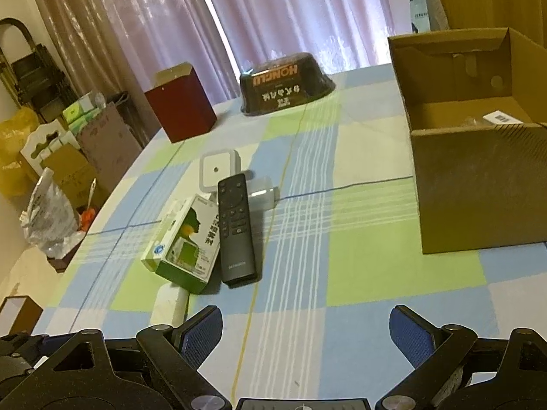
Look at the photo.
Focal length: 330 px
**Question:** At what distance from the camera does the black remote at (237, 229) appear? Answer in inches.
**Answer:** I'd say 14.3 in.

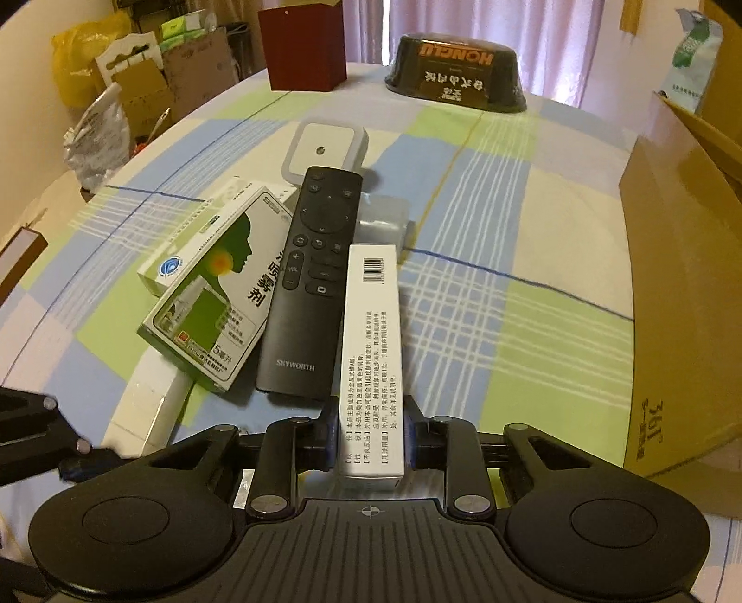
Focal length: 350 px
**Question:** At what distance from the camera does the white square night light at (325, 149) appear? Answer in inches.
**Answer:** I'd say 10.0 in.

